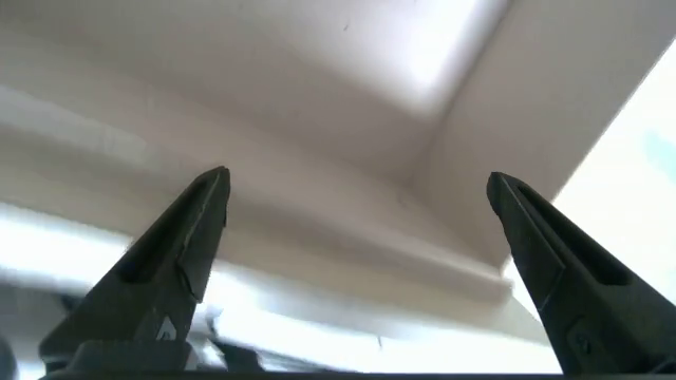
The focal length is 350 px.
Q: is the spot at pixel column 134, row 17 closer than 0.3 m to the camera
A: Yes
